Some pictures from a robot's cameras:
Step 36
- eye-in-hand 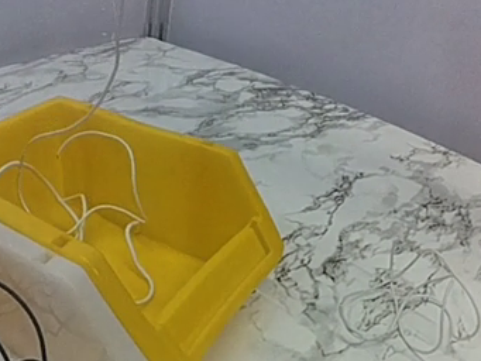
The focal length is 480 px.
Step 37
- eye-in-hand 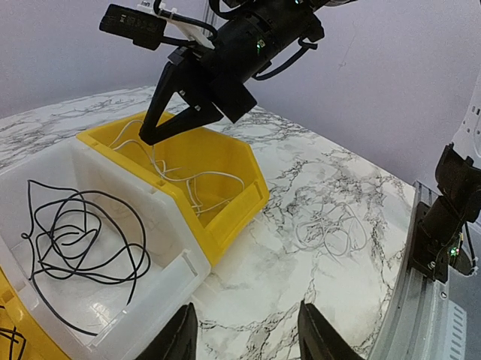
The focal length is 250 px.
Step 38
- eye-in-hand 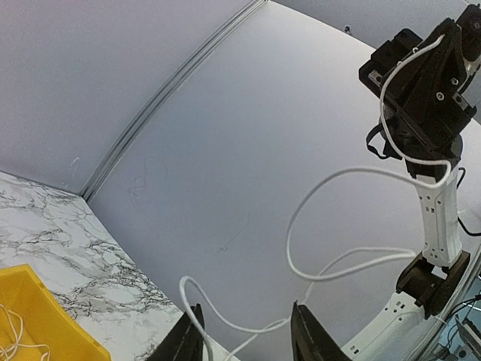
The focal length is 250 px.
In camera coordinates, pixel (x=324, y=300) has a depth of 53.7cm.
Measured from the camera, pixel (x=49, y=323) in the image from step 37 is 8.8cm away.
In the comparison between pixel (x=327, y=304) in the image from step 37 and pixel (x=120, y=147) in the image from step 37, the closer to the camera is pixel (x=327, y=304) in the image from step 37.
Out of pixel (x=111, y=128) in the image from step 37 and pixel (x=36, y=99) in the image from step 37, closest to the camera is pixel (x=111, y=128) in the image from step 37.
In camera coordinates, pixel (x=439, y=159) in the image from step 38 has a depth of 24.5cm.
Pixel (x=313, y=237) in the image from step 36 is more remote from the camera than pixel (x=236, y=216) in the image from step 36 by 6.6cm.
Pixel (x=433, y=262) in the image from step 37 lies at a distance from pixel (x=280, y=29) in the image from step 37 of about 34.4cm.
